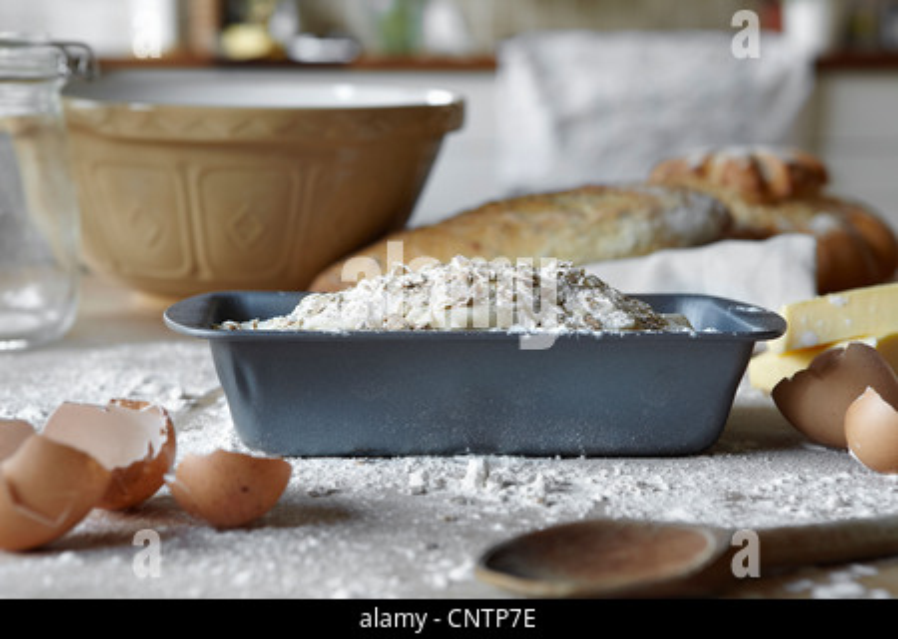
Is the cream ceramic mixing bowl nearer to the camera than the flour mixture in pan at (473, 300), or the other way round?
Should be the flour mixture in pan.

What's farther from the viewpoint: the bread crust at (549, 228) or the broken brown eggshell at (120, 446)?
The more distant is the bread crust.

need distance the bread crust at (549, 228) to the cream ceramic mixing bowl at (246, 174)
They're about 18.7 cm apart.

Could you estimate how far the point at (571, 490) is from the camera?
Its depth is about 75.2 cm.

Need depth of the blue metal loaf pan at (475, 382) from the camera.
Its depth is about 77.0 cm.

